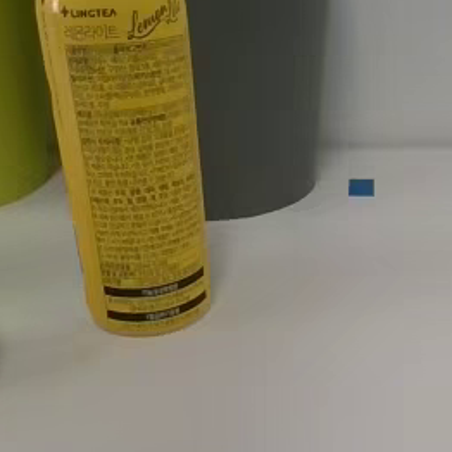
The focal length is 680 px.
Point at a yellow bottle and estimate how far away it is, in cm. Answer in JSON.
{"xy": [114, 31], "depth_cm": 26.4}
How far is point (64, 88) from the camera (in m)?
0.278
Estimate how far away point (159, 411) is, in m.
0.281
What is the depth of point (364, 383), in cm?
29.3
